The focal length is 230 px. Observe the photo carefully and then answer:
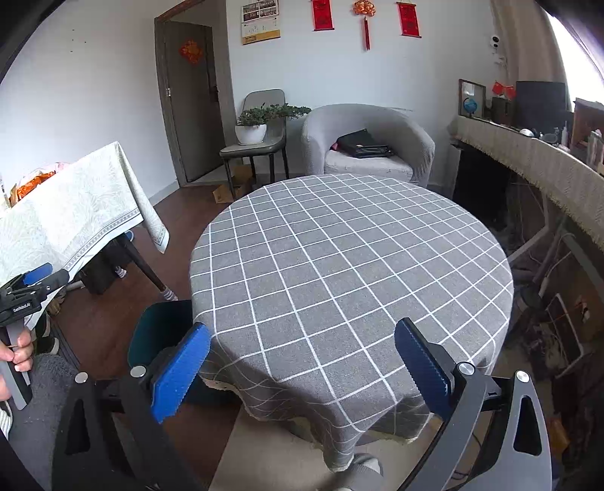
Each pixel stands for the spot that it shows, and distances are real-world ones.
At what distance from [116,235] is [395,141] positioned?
1495mm

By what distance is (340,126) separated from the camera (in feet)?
4.520

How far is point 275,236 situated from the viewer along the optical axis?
1.071 feet

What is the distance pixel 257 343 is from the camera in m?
0.191

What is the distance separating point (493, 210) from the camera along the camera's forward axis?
1.219 metres

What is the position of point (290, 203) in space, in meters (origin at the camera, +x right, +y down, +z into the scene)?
(-0.019, -0.091, 0.408)

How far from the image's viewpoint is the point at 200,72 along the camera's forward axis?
1893 mm

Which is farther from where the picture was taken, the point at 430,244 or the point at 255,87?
the point at 255,87

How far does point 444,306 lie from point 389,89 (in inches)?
65.55

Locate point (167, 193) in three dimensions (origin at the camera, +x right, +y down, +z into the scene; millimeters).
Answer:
(-1404, -645, 2079)

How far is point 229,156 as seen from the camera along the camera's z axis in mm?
1376

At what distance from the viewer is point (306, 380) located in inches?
6.37

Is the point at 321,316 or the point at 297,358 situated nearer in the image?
the point at 297,358

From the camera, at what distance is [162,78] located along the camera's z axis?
1499mm

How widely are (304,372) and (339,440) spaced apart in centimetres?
8.6

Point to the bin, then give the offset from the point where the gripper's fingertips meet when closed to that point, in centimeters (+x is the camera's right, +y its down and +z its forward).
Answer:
(159, 329), offset (-41.9, 18.2, 43.6)

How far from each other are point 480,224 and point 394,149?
111.8 cm

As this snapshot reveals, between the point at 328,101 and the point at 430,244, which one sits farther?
the point at 328,101

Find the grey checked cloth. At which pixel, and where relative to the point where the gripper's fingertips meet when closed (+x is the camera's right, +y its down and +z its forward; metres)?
(351, 264), offset (0.058, -0.025, 0.138)
